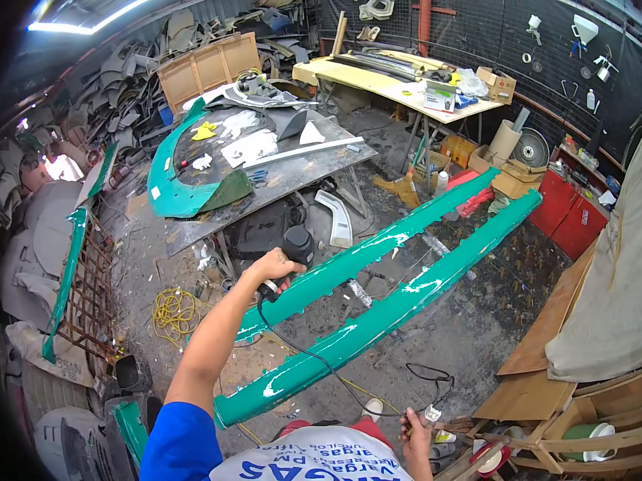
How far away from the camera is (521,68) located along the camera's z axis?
125.0cm

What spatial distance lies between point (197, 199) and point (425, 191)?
1.986 meters

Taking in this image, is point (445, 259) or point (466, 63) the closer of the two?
point (445, 259)

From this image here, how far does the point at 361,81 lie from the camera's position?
199.6 cm

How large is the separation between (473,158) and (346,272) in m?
2.229

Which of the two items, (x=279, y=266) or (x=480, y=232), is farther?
(x=480, y=232)

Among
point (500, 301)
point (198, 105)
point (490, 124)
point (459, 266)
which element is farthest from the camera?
point (198, 105)

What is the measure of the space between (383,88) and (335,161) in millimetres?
1156

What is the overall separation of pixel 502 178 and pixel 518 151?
0.471 metres

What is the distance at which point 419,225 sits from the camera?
1.026m

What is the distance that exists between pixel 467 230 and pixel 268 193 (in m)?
1.704

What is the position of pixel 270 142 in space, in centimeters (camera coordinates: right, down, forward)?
(-33.1, -61.8, 146.6)

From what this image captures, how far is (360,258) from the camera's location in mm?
986

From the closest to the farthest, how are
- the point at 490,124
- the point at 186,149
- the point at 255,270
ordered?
the point at 255,270 < the point at 186,149 < the point at 490,124

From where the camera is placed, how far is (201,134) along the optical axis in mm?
1775

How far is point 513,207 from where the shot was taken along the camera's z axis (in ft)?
3.355

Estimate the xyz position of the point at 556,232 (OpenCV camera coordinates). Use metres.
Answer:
(2.282, -0.073, 1.572)

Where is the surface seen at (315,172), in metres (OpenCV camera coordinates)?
(-0.030, -0.343, 1.220)

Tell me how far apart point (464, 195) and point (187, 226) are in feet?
4.771

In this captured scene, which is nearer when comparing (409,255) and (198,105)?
(409,255)

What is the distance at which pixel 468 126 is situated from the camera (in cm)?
230.4

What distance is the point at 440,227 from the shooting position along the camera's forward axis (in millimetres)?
1929

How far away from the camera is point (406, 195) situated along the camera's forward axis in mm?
2215
